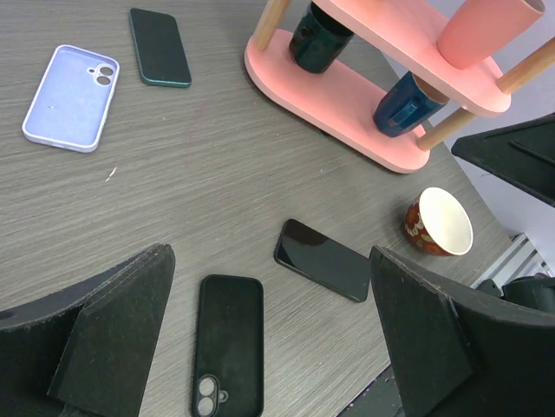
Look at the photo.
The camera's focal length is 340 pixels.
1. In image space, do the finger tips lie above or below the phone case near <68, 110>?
below
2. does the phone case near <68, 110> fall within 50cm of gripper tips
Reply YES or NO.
YES
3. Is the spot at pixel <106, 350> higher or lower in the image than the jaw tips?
lower
